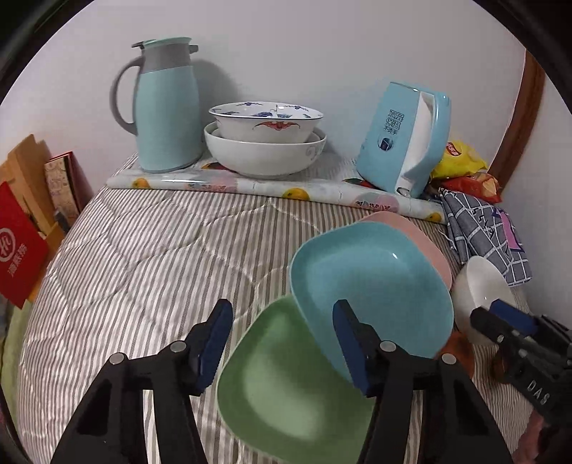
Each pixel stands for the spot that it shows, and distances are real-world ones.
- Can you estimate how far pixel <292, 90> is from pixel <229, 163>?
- 8.7 inches
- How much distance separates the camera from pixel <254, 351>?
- 6.6 inches
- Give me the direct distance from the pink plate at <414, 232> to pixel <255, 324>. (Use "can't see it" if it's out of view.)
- 9.5 inches
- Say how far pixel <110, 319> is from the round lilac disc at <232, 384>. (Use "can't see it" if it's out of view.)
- can't see it
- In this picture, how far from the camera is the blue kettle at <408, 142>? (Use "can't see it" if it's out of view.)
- 10.8 inches
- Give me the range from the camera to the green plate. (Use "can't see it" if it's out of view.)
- 6.2 inches
